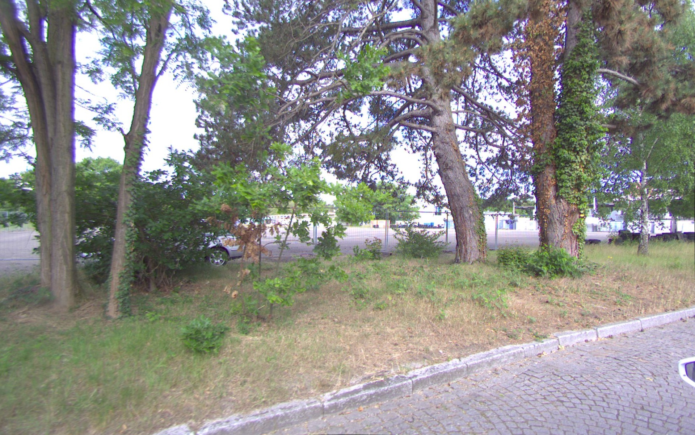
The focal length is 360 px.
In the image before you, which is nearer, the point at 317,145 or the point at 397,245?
the point at 397,245

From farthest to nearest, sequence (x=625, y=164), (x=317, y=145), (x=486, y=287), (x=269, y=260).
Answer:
(x=625, y=164) → (x=317, y=145) → (x=269, y=260) → (x=486, y=287)

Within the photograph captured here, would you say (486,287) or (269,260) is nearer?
(486,287)

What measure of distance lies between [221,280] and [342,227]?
4.29m

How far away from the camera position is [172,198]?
19.5ft

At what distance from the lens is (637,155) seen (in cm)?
1549

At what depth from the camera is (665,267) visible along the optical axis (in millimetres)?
9547

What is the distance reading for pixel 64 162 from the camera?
462 cm

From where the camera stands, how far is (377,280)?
741 centimetres

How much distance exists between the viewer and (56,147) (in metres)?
4.59

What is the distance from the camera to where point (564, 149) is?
26.9 ft

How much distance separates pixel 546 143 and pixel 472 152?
530cm

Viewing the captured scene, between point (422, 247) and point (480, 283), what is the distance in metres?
7.90

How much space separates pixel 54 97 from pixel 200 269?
4495 millimetres

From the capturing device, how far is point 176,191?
20.8ft

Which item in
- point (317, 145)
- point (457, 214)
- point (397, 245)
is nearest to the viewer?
point (457, 214)

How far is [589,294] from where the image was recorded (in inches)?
261

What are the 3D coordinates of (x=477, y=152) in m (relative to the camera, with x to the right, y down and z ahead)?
(4.88, -2.47, 13.67)

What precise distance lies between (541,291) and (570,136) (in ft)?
12.3

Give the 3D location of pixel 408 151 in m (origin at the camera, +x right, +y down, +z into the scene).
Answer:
(2.82, -3.19, 17.21)

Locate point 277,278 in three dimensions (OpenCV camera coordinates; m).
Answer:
(-1.59, 1.22, 7.75)

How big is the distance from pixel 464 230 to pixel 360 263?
300 cm
